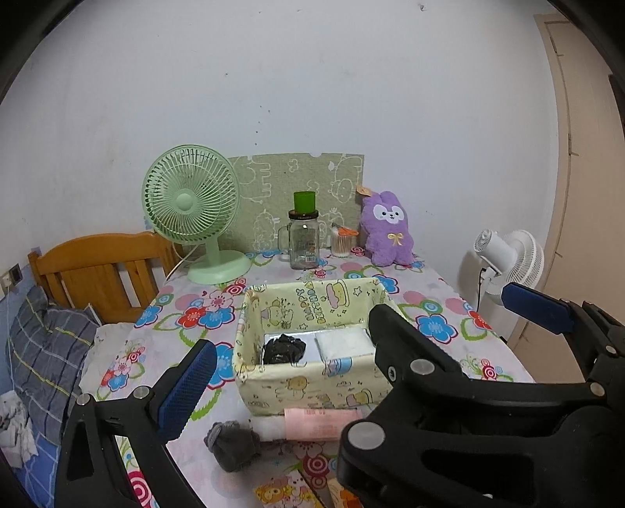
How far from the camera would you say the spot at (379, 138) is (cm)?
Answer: 60.0cm
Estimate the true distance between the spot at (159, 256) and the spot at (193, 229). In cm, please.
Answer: 30.2cm
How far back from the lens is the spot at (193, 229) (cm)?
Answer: 44.2cm
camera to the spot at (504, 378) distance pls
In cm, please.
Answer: 25.9cm
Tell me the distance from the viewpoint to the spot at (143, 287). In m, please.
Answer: 0.674m
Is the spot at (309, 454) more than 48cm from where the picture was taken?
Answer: no
